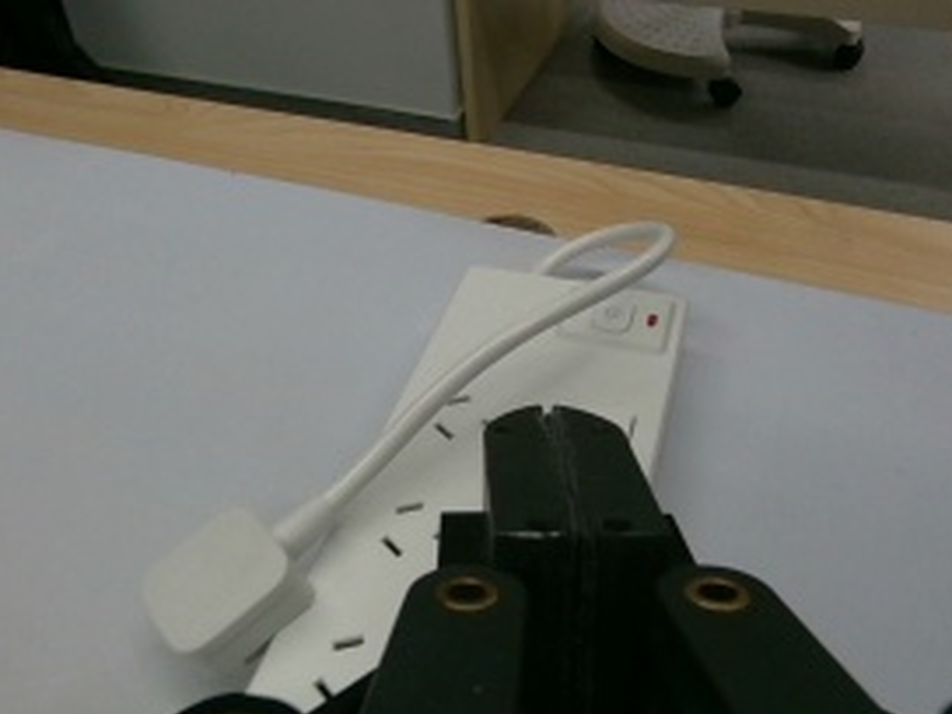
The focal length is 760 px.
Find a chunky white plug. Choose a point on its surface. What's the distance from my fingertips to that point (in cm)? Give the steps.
Where the fingertips would meet: at (541, 463), depth: about 11.2 cm
Chunky white plug: at (229, 593), depth: about 19.3 cm
Ahead = object depth - fingertip depth = 19.3 - 11.2 = 8.1 cm
Right of the fingertips: about -7.3 cm
Down from the fingertips: about 3.8 cm
Straight-line distance = sqrt(ahead^2 + right^2 + down^2) = sqrt(8.1^2 + (-7.3)^2 + 3.8^2) = 11.5 cm
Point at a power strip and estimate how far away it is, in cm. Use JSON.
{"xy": [593, 365], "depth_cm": 25.7}
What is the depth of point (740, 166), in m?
1.501
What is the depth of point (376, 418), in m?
0.281
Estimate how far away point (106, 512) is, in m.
0.259
